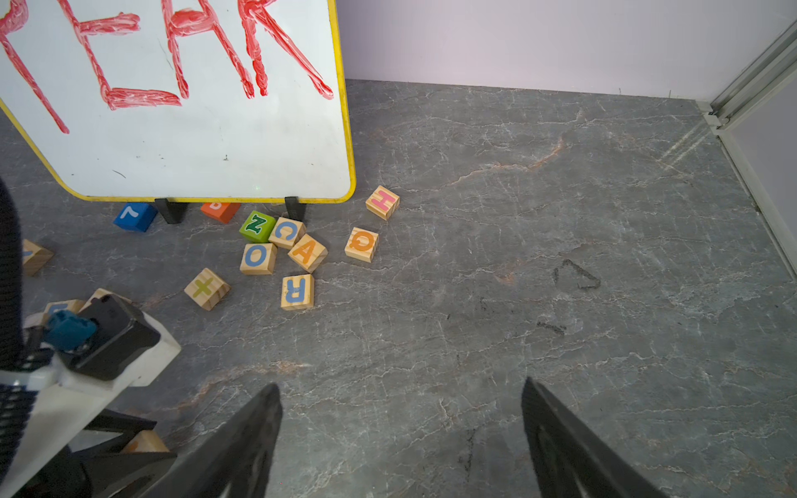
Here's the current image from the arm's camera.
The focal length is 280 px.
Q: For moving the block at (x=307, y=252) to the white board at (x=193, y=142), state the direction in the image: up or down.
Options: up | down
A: up
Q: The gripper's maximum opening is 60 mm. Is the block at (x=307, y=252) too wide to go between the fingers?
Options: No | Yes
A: No
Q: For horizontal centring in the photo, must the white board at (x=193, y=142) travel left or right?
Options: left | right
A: right
